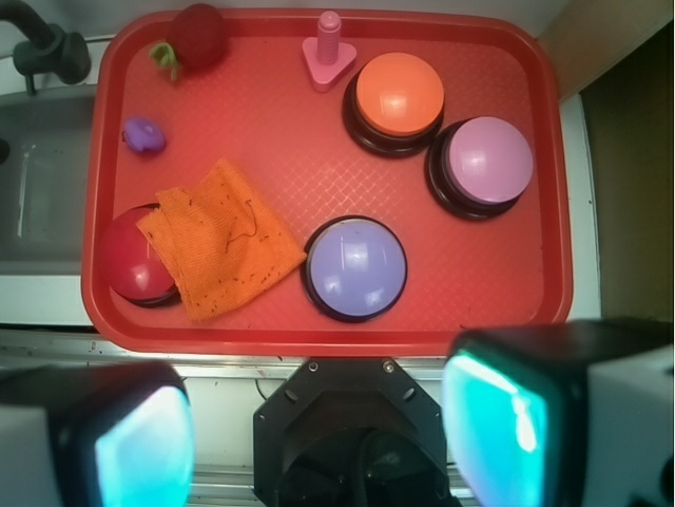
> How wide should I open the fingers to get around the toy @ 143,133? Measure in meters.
0.032 m
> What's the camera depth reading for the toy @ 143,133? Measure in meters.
0.278 m
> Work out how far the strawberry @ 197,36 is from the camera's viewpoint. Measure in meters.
0.276 m
